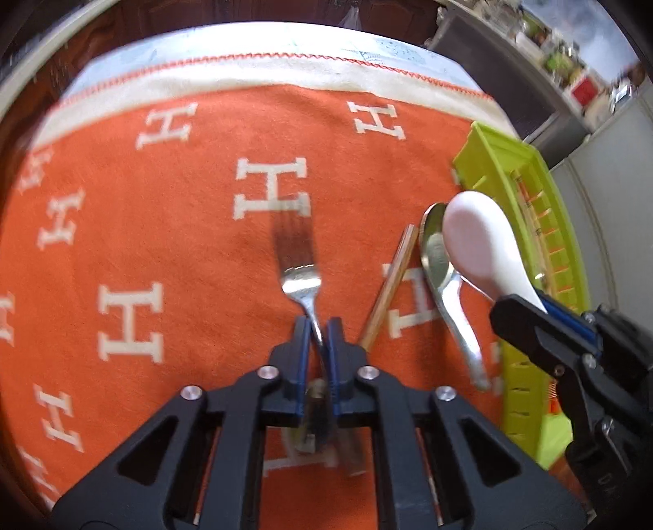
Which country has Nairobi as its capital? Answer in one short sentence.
Nairobi is the capital of Kenya.

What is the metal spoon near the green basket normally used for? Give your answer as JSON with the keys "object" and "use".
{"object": "metal spoon", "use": "scooping, stirring or eating food"}

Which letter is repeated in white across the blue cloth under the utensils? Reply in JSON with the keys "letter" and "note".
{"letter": "H", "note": "The cloth is orange, not blue."}

What is the distance between point (420, 263) and the fork at (300, 267), measured point to point?
3.0 in

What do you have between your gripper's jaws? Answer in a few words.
A metal fork.

Say the depth of the fork at (300, 267).
5.4 in

